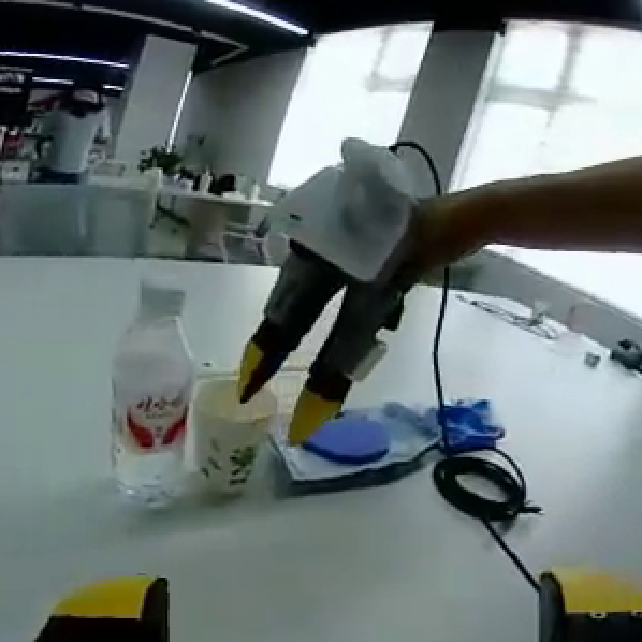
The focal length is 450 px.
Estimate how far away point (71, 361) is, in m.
0.481
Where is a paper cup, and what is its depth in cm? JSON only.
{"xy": [228, 428], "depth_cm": 33.4}
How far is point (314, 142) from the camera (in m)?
3.992
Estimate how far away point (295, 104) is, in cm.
416.6
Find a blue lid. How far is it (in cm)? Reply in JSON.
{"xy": [353, 439], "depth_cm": 49.0}
